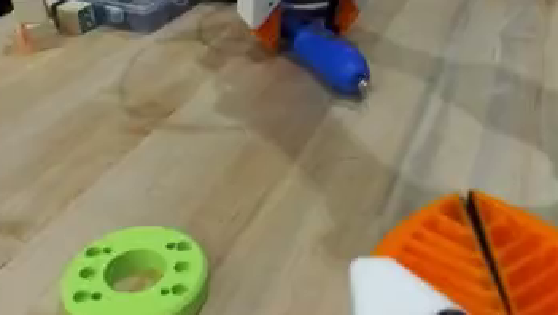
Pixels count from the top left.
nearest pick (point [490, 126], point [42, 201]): point [42, 201]
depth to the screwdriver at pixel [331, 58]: 59 centimeters
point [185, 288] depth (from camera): 36 centimeters
